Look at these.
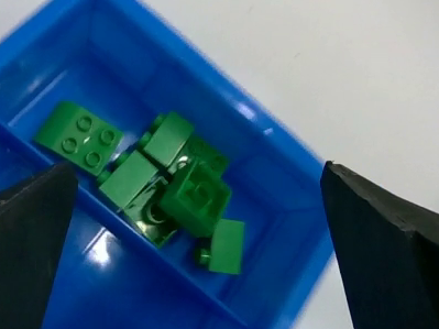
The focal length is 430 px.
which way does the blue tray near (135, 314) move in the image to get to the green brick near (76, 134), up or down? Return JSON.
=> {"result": "up"}
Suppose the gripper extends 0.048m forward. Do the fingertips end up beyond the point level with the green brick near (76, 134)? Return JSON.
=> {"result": false}
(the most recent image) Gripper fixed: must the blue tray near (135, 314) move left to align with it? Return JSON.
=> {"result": false}
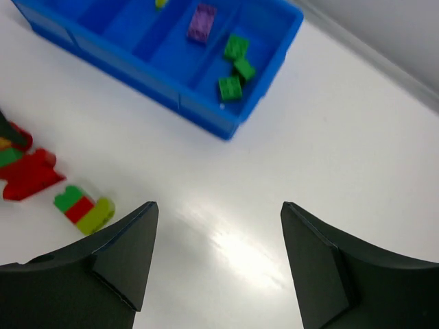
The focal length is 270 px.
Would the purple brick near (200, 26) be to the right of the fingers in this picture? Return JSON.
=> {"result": false}
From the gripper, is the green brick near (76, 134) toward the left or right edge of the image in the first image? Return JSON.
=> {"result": "left"}
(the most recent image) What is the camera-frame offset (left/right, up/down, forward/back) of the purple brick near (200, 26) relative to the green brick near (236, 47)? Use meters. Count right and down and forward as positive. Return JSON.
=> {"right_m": -0.055, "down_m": -0.031, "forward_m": -0.001}
